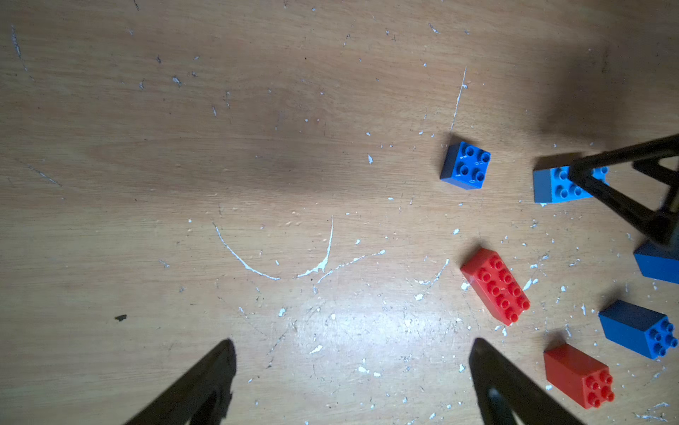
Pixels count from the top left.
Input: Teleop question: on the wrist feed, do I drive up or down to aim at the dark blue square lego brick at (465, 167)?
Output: That's a move up.
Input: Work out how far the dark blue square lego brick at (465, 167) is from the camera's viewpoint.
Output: Estimated at 213 mm.
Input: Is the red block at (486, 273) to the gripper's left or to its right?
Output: From what I can see, right.
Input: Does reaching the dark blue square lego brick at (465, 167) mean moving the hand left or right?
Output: Confirmed: right.
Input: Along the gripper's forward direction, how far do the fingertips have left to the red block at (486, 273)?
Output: About 112 mm.
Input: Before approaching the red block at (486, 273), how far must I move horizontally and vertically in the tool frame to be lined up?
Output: Move 134 mm right and 60 mm down.
